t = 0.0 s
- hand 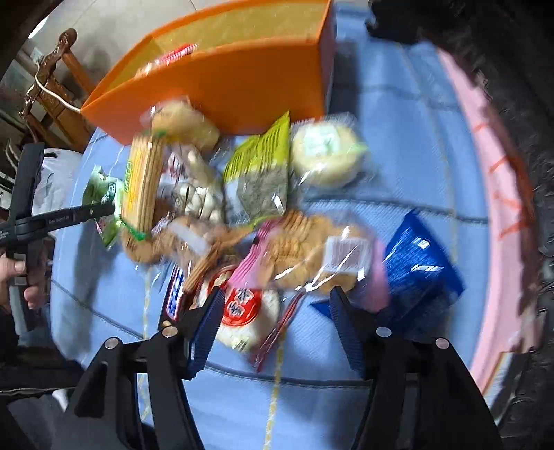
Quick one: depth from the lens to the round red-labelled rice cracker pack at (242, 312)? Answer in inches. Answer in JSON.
{"value_in": 6.2}

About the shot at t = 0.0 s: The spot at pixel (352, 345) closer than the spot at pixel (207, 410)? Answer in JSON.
{"value": true}

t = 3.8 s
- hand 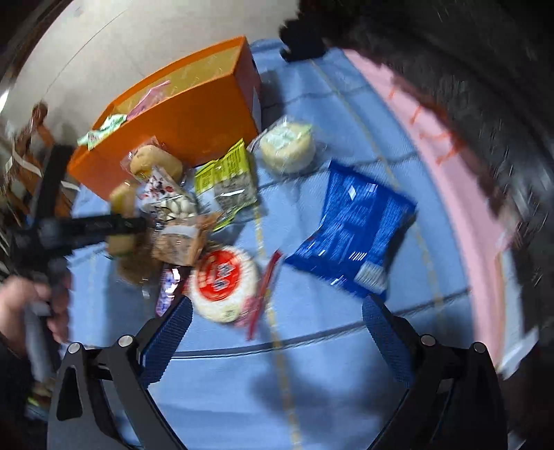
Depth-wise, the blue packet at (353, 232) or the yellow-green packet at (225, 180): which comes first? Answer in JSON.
{"value": "blue packet"}

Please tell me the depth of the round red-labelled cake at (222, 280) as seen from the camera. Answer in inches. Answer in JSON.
{"value_in": 7.5}

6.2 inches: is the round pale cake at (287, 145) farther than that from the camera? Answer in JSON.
{"value": true}

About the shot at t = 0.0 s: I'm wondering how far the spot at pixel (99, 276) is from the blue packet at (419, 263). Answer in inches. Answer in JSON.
{"value_in": 14.6}

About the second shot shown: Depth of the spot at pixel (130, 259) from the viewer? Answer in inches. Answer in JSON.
{"value_in": 8.3}

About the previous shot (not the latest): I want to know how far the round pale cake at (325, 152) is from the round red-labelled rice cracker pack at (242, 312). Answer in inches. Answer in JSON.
{"value_in": 5.5}

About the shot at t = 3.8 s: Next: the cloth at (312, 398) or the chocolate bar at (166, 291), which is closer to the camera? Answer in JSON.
{"value": "cloth"}

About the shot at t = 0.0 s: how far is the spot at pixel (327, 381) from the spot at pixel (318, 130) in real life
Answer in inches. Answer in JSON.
{"value_in": 8.3}

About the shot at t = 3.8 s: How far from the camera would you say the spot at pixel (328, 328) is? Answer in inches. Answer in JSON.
{"value_in": 6.5}

